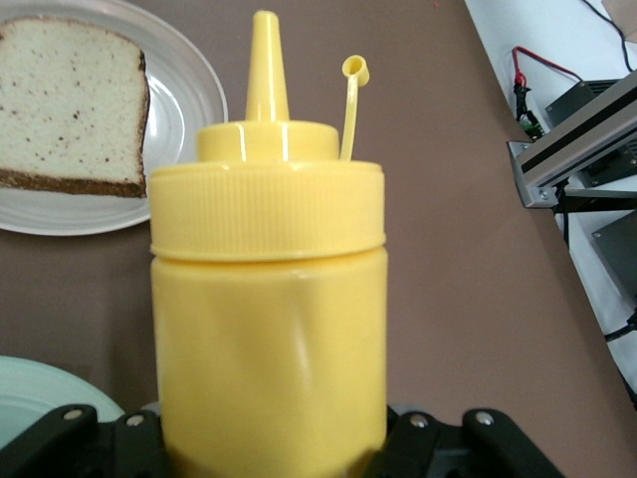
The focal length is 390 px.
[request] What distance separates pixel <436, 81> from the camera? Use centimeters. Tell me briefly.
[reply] Estimated at 43.8 centimeters.
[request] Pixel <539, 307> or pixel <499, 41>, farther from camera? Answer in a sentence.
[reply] The more distant is pixel <499, 41>.
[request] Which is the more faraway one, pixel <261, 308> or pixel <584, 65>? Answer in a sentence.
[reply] Pixel <584, 65>, it's more distant.
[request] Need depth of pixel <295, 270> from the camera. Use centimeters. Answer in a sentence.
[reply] It's about 8.0 centimeters away.
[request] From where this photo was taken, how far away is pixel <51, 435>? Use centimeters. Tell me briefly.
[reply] Roughly 9.3 centimeters.
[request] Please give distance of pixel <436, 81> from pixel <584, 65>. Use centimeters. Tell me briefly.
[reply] ~33.9 centimeters
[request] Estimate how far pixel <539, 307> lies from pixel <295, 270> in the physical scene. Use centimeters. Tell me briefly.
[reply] About 35.7 centimeters apart.
